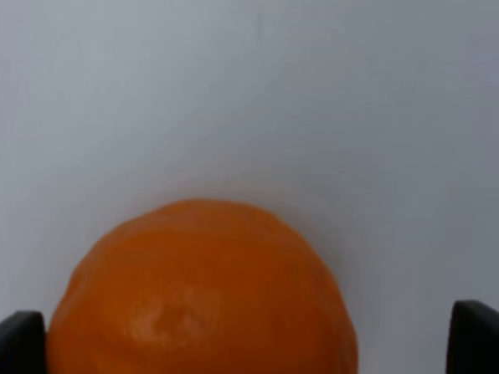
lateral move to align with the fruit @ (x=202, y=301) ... left: 1 cm
